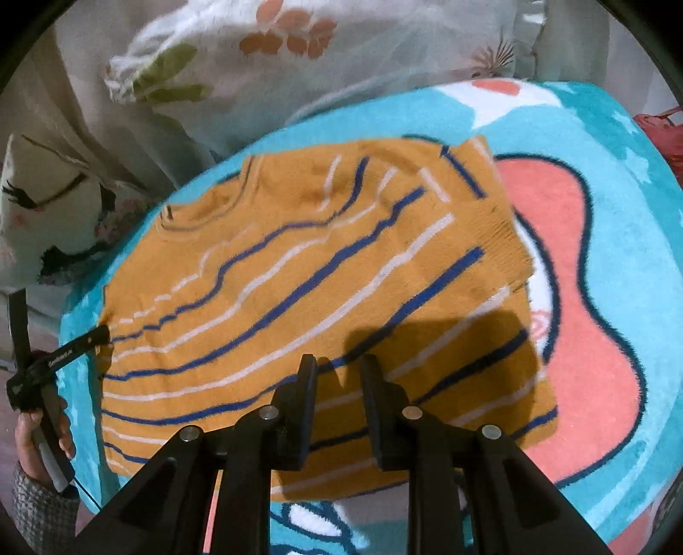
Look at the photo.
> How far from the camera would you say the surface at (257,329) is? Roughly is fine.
Estimated at 144mm.
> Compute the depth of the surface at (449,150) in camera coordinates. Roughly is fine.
138mm or so.
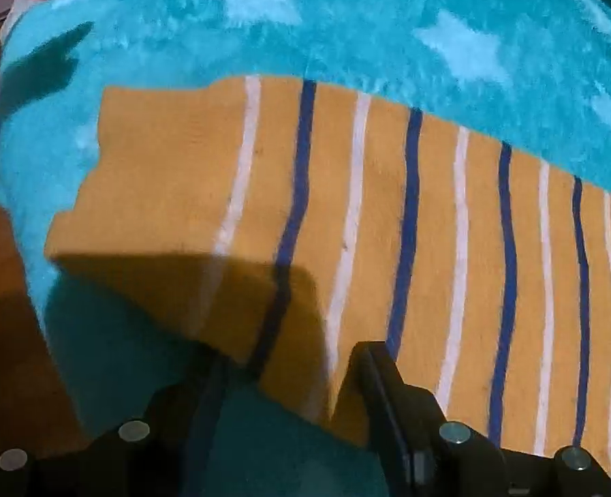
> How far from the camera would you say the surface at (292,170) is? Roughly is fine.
Estimated at 140mm.
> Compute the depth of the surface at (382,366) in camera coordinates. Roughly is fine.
105mm or so.
